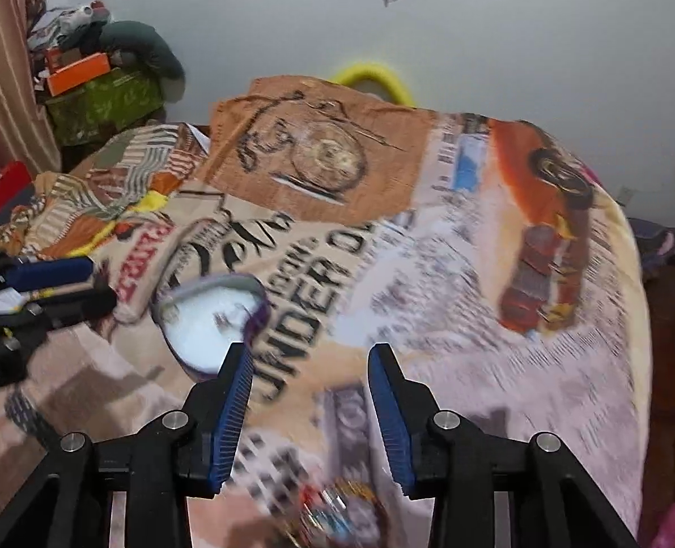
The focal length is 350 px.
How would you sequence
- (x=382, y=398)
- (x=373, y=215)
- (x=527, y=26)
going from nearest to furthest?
1. (x=382, y=398)
2. (x=373, y=215)
3. (x=527, y=26)

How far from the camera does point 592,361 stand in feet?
0.895

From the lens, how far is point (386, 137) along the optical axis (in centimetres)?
62.8

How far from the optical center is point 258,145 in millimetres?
534

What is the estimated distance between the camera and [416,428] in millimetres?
78

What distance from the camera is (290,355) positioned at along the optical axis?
0.960 feet

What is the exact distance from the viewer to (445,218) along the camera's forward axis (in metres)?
0.411

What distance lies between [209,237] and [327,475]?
0.293 m

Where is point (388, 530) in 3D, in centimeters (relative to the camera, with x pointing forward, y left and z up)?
(16.9, -3.5, -15.5)

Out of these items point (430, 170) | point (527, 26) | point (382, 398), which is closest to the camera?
point (382, 398)

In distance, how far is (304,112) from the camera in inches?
22.13

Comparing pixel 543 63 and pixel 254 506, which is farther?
pixel 543 63

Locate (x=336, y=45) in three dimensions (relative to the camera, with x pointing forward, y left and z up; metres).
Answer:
(1.157, -0.017, 0.888)

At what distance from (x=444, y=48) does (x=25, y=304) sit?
4.529ft

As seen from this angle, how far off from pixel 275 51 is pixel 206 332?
1.365m

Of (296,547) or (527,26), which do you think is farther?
(527,26)

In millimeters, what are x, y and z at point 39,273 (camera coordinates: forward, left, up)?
(145, 167, 0)

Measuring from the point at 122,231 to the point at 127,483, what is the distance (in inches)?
15.57

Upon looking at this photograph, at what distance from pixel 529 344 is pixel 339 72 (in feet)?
4.267

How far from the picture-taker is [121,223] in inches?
15.07

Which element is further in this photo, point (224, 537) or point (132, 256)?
point (132, 256)

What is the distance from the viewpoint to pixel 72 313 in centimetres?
13.2

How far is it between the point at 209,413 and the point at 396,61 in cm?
138.8
